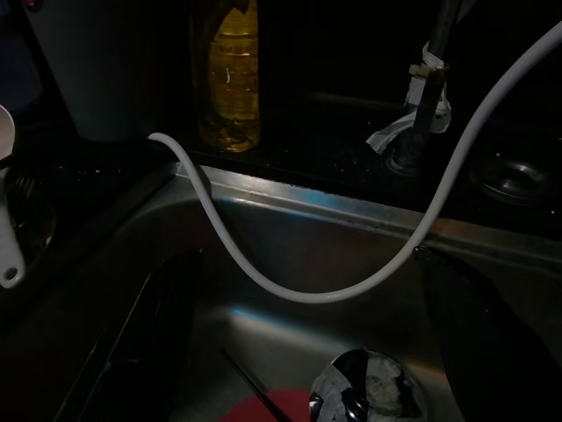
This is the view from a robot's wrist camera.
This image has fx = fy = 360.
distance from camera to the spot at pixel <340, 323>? 40.8 centimeters
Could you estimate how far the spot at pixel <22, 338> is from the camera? 26.0 centimeters
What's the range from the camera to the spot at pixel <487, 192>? 33.8 centimeters
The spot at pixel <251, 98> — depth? 37.5 centimeters
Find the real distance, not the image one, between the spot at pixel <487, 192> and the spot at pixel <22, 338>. 41.4 centimeters
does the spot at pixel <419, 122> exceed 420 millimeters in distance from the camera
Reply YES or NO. NO
